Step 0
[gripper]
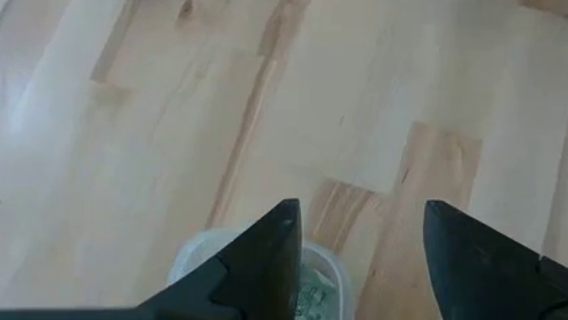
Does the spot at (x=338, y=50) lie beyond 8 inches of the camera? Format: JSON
{"value": true}
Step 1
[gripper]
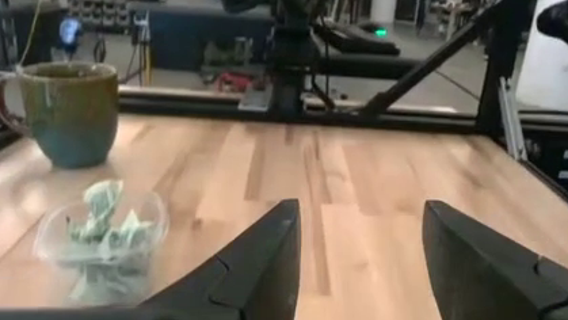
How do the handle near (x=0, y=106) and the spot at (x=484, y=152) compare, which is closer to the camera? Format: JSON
{"value": "handle near (x=0, y=106)"}
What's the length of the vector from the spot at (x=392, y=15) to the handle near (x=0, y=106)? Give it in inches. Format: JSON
{"value_in": 168.6}
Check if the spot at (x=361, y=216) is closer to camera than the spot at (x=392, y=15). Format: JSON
{"value": true}
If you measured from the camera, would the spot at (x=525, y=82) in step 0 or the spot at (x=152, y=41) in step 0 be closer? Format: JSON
{"value": "spot at (x=525, y=82) in step 0"}
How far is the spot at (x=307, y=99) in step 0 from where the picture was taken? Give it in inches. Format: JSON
{"value_in": 10.9}
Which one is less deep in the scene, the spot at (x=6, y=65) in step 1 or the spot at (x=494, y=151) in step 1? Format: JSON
{"value": "spot at (x=494, y=151) in step 1"}
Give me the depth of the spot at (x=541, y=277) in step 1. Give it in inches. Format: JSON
{"value_in": 2.5}
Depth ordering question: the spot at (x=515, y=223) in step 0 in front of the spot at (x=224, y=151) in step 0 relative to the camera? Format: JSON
{"value": true}
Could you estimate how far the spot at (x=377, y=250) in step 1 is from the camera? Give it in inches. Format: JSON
{"value_in": 16.5}
